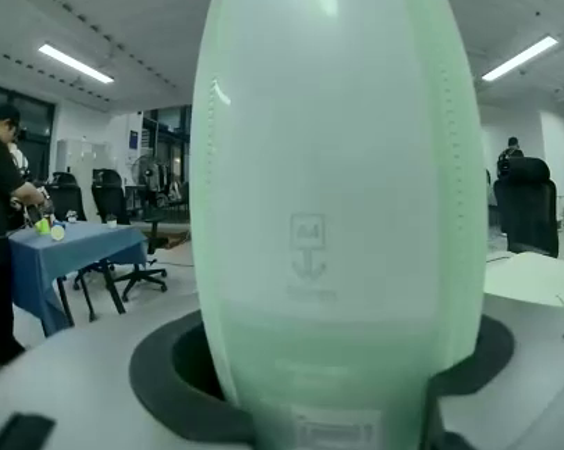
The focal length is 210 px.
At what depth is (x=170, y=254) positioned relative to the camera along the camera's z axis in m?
3.028

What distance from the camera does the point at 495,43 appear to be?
1185mm

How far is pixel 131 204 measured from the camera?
466.9 centimetres

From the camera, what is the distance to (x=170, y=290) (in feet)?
6.671

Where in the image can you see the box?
[332, 179]

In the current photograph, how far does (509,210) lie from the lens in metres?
0.796

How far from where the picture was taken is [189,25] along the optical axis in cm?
171.7

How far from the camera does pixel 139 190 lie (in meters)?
4.868

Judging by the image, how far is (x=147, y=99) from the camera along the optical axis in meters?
3.410
